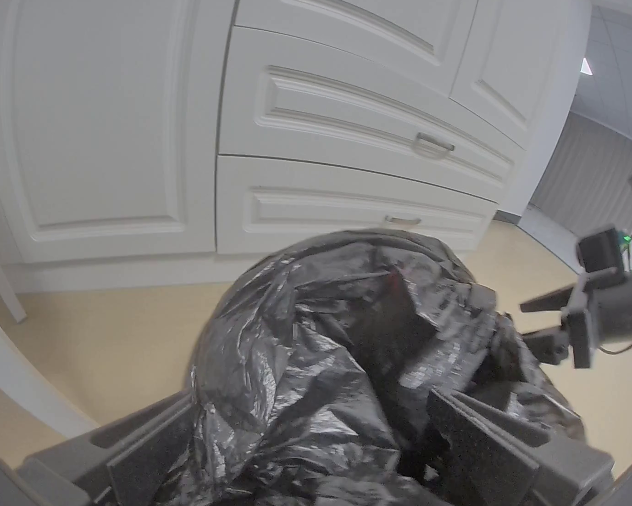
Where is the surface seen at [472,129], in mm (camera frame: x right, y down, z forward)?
(348, -283, 444)

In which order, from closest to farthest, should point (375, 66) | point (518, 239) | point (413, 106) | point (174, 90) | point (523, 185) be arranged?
point (174, 90)
point (375, 66)
point (413, 106)
point (518, 239)
point (523, 185)

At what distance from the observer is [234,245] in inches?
16.95

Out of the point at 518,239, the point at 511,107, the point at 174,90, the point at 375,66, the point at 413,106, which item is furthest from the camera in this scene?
the point at 518,239

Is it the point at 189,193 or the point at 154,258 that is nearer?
the point at 189,193

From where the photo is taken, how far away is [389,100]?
362 millimetres

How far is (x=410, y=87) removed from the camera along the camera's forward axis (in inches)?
14.02

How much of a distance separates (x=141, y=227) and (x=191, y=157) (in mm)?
148

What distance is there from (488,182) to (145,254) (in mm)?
830

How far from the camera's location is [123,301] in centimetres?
37.3

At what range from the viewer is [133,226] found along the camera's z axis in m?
0.340

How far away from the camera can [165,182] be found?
323 millimetres

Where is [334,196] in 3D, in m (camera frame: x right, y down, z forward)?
(0.035, -0.107, 0.445)

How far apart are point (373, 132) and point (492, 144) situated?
359 mm

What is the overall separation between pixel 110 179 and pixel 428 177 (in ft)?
1.944

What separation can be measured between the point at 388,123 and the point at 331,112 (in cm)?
11.1

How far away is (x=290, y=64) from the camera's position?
0.943 ft

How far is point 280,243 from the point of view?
463mm

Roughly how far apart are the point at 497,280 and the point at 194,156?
103.0cm

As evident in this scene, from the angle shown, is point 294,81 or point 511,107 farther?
point 511,107

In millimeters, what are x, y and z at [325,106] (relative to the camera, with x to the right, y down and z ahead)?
(15, -228, 339)

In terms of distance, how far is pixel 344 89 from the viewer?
0.331 meters

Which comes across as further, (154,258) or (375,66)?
(154,258)
